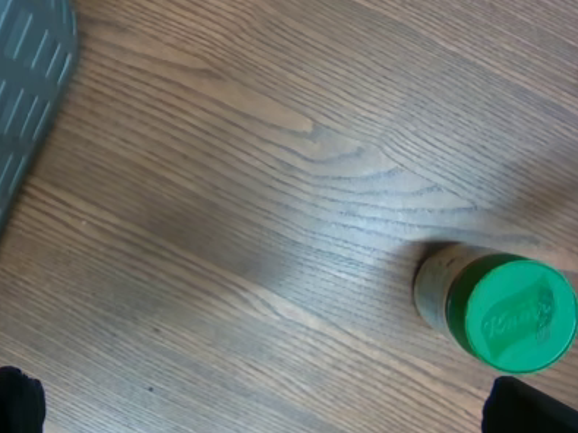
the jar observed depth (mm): 262
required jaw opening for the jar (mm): 61
